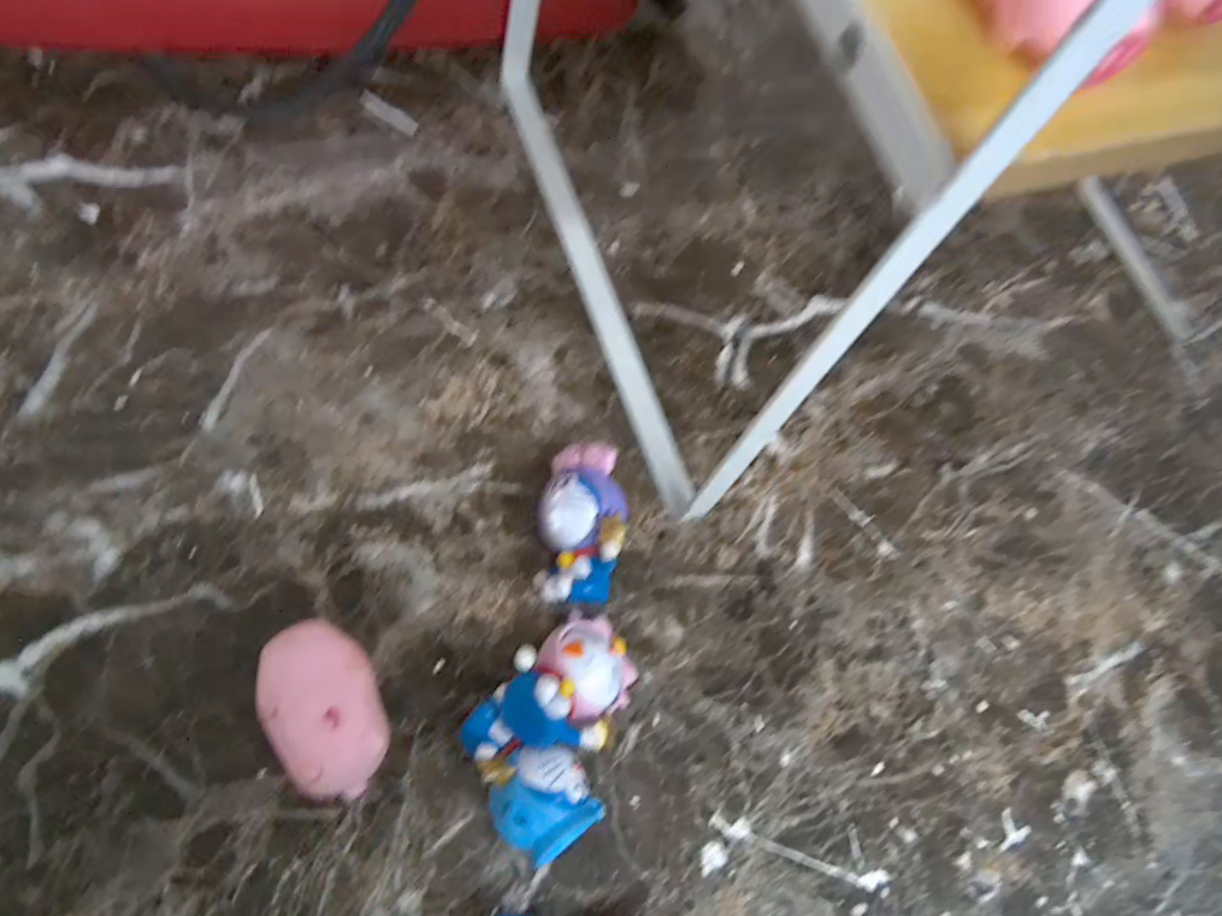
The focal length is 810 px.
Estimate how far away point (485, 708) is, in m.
0.24
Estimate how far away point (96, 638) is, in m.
0.24
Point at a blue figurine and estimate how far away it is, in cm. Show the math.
Position in the image: (580, 509)
Edges: (583, 444), (583, 608)
Size in the image = 608 - 444 = 164 px
Actual size: about 5.2 cm
Depth = focal length * actual size / size in the image = 810 * 5.2 / 164 = 25.7 cm
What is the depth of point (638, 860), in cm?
25.4
